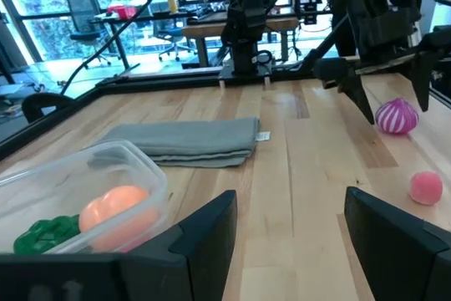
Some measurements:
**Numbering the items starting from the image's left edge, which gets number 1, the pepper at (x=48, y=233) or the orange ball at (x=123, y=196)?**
the pepper

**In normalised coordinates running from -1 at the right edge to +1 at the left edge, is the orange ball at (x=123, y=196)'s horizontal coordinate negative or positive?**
positive

